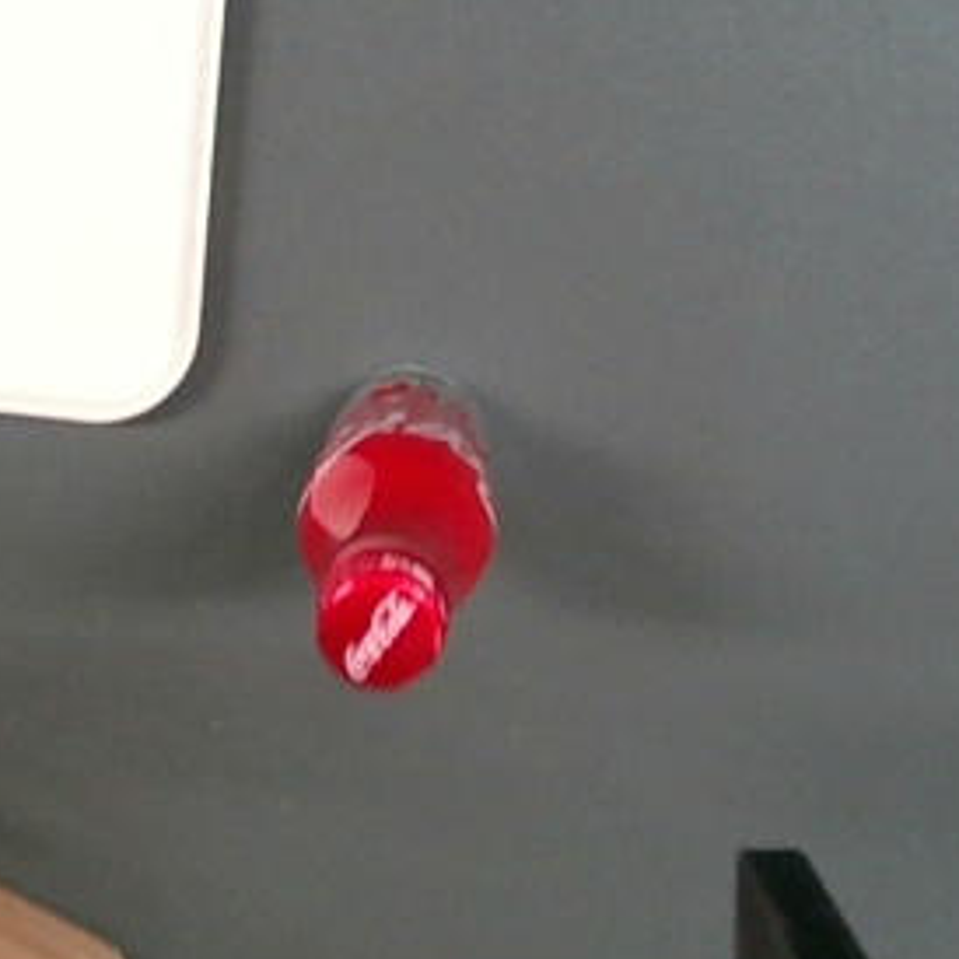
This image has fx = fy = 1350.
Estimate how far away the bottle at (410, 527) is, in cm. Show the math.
True size ≈ 4.9 cm
Endpoints: (303, 544), (493, 514)
Size in the image = sqrt((493 - 303)^2 + (544 - 514)^2) = 192 px
Distance from the camera = focal length * true size / size in the image = 1350 * 4.9 / 192 = 34.5 cm
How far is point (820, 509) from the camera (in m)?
0.46
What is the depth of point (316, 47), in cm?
43.5
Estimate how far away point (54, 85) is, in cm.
43.7
